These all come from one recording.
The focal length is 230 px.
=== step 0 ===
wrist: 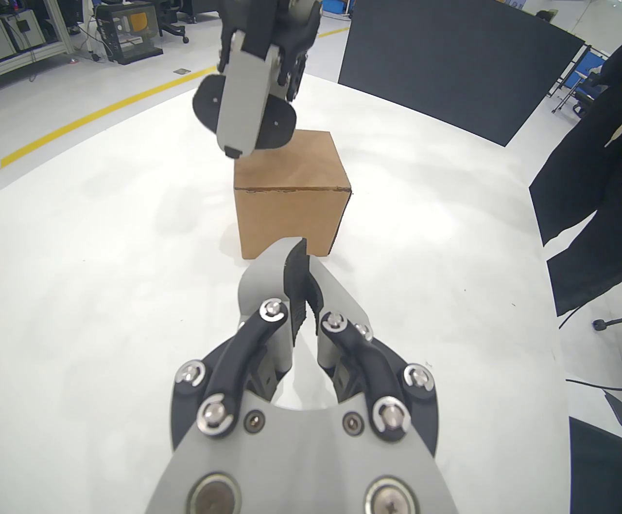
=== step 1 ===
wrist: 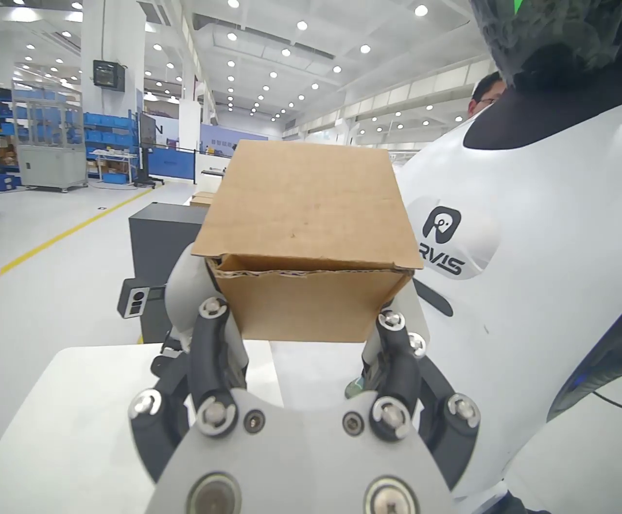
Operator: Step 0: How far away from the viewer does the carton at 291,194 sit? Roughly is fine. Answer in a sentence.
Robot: The estimated depth of the carton at 291,194 from the camera is 160 mm.
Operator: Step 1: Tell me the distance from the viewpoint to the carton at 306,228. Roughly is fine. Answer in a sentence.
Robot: The distance from the camera to the carton at 306,228 is 88 mm.
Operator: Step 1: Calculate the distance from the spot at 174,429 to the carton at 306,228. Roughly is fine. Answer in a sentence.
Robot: The straight-line distance between the spot at 174,429 and the carton at 306,228 is 81 mm.
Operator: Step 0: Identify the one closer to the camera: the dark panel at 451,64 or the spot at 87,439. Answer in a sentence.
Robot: Looking at the dark panel at 451,64 and the spot at 87,439, the camera sits closer to the spot at 87,439.
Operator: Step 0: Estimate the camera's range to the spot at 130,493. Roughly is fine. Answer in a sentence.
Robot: The z-distance from the camera to the spot at 130,493 is 116 mm.
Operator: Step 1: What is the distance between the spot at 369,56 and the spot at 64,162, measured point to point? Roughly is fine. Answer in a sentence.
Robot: The distance from the spot at 369,56 to the spot at 64,162 is 7621 mm.
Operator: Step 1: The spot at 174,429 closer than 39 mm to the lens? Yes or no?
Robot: No.
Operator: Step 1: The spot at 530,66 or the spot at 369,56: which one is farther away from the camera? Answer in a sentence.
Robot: Given the spot at 530,66 and the spot at 369,56, the farther one from the lens is the spot at 369,56.
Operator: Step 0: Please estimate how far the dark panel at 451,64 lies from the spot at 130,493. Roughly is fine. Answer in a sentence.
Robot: From the dark panel at 451,64 to the spot at 130,493 it is 1219 mm.
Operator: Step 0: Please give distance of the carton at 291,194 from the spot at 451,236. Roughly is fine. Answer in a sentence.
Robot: The carton at 291,194 and the spot at 451,236 are 216 mm apart.
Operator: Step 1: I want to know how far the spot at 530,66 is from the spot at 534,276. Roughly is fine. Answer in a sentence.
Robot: The real-world distance between the spot at 530,66 and the spot at 534,276 is approximately 202 mm.
